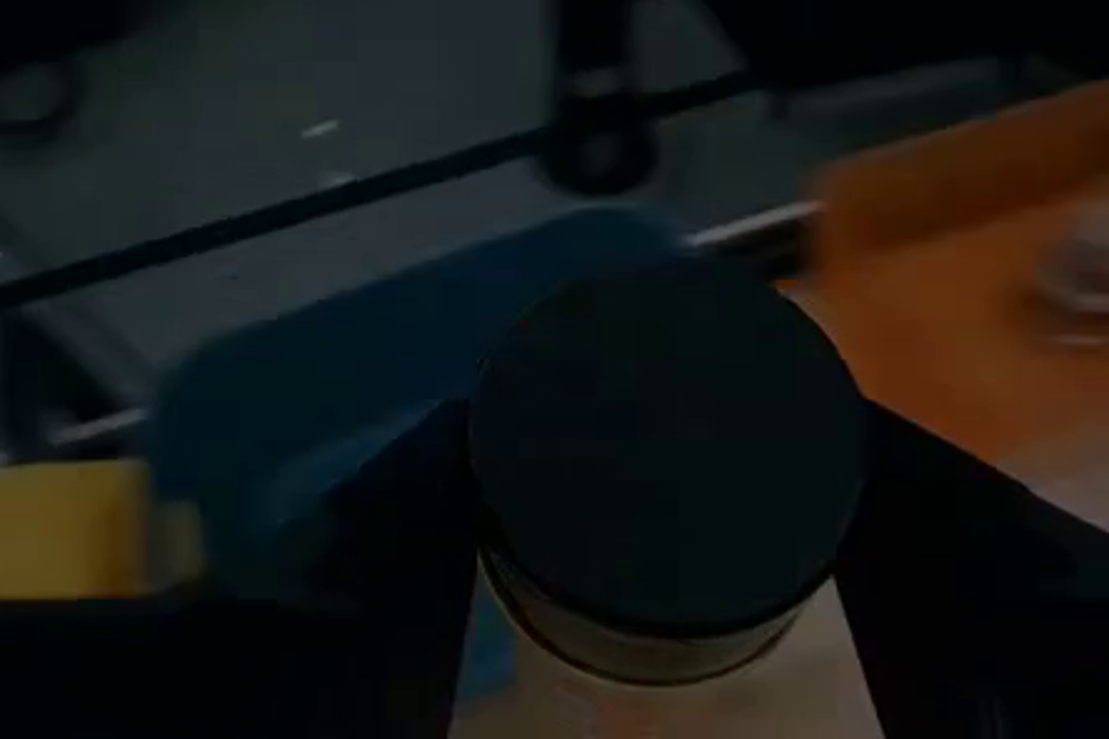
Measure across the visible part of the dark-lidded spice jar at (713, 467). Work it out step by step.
True span ≈ 4.1 cm
Edge pixels: (478, 502), (869, 445)
Span in the image = √((869 - 478)² + (502 - 445)²) = 395 px
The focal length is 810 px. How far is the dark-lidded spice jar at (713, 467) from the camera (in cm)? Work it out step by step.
Depth = focal length × true span / span in the image = 810 × 4.1 / 395 = 8.4 cm
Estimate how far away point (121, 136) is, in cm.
197.1
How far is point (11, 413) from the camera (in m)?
0.33
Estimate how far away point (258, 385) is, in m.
0.31
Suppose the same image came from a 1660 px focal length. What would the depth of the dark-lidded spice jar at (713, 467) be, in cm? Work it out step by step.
Depth = focal length × true span / span in the image = 1660 × 4.1 / 395 = 17.2 cm
